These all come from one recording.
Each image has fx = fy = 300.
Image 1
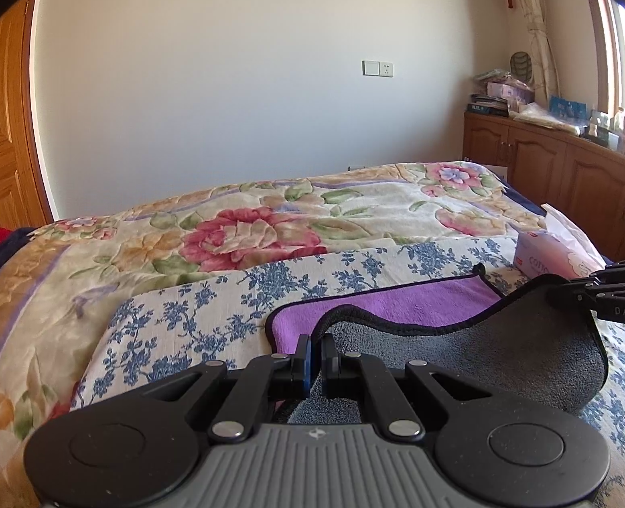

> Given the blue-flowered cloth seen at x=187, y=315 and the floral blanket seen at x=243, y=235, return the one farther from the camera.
The floral blanket.
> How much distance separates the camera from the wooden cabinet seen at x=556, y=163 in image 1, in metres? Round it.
Roughly 0.94 metres.
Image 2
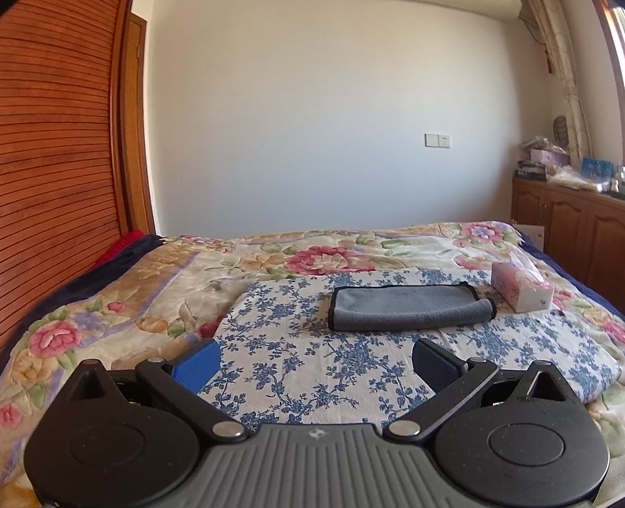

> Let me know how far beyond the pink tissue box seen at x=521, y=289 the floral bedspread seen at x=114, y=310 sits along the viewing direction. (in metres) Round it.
Roughly 0.10 metres.
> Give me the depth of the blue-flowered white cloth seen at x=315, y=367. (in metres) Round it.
Roughly 0.38 metres.
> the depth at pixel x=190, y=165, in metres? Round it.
Roughly 1.79 metres.
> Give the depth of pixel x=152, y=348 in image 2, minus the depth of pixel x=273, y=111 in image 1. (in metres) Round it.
-0.88 metres.
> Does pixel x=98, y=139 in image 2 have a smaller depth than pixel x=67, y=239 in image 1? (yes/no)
No.
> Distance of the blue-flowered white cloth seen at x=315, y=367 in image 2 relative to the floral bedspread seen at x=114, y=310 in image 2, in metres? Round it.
Roughly 0.48 metres.
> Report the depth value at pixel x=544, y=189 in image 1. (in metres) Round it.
Roughly 1.05 metres.
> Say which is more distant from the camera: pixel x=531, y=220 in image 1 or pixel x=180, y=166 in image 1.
Pixel x=180, y=166 in image 1.
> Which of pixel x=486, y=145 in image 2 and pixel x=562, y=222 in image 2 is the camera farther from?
Pixel x=486, y=145 in image 2.
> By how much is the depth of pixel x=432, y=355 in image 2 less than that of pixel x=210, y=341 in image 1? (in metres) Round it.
0.17 metres.
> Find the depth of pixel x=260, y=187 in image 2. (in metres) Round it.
Roughly 1.82 metres.
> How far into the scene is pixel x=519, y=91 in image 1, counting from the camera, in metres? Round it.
Roughly 1.15 metres.
